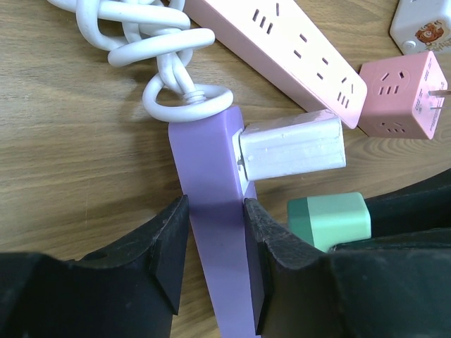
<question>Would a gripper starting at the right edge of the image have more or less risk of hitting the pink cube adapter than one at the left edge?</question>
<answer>More.</answer>
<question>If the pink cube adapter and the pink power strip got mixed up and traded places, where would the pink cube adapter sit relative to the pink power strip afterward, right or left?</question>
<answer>Left.</answer>
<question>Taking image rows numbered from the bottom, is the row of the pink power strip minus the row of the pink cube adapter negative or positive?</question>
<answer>Positive.</answer>
